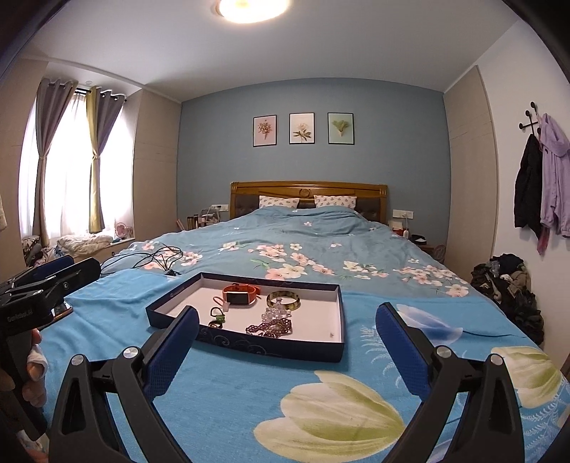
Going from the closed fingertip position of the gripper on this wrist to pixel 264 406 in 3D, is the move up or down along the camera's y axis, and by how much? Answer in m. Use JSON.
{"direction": "down", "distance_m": 0.122}

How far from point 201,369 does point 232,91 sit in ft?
10.16

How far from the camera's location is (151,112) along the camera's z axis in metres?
1.99

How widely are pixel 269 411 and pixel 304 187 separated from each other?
2322mm

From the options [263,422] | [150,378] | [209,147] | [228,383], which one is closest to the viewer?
[150,378]

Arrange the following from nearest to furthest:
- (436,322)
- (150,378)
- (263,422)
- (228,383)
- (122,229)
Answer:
1. (150,378)
2. (263,422)
3. (228,383)
4. (436,322)
5. (122,229)

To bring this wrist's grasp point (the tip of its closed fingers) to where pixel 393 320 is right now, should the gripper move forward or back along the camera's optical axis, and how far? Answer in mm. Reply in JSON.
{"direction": "back", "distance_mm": 40}

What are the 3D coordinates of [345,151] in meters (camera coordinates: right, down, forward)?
(0.657, -1.065, 2.216)

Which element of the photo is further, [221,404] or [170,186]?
[170,186]

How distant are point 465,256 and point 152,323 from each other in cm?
249.3

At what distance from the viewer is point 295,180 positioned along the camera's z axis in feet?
7.92

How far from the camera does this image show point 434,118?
1.84 metres

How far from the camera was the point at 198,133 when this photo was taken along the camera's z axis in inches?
99.93

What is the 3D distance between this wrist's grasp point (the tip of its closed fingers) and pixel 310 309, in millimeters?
262

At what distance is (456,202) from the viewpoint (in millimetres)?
1891

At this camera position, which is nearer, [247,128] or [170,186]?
[247,128]

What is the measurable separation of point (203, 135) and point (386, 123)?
7.580 feet

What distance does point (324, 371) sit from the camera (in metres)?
0.23

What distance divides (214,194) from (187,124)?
1179 millimetres

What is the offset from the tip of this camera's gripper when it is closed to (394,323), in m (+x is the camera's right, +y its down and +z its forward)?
(0.048, -0.001, -0.042)

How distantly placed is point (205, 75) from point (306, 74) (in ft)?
3.92

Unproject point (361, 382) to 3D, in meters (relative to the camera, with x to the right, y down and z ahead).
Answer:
(0.084, 0.153, 0.201)

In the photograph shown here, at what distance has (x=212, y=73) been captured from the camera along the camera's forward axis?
1840mm

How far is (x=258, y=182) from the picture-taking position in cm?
245.5

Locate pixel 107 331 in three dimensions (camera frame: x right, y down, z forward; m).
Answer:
(-0.287, 0.136, 0.243)

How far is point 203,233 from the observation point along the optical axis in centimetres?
140.7

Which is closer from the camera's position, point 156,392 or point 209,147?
point 156,392
